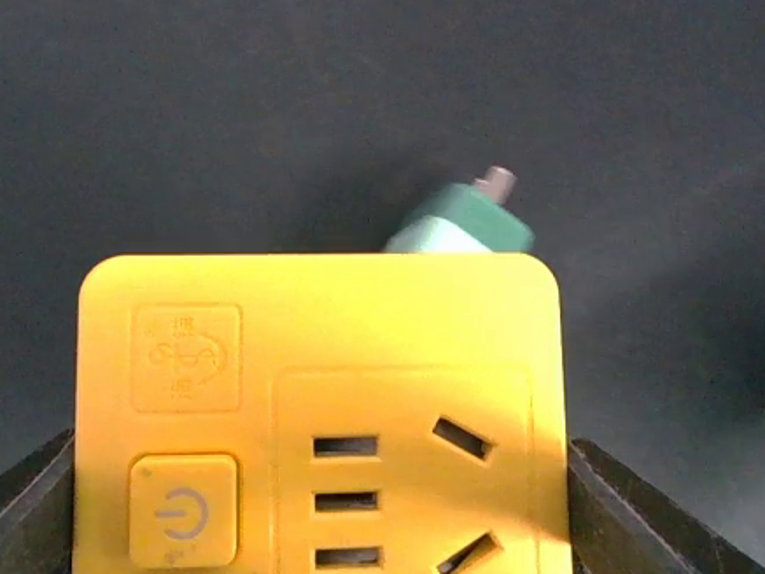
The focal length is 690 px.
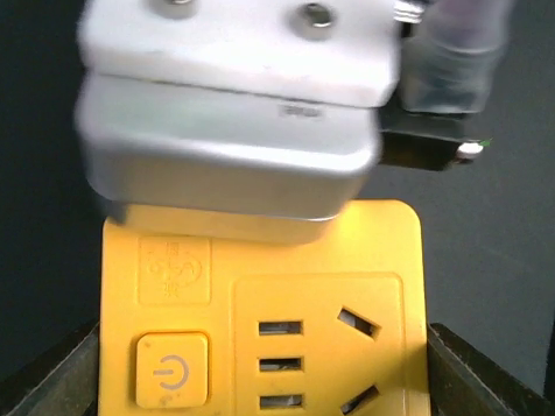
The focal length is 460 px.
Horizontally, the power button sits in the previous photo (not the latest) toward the left.
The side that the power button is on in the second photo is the left.
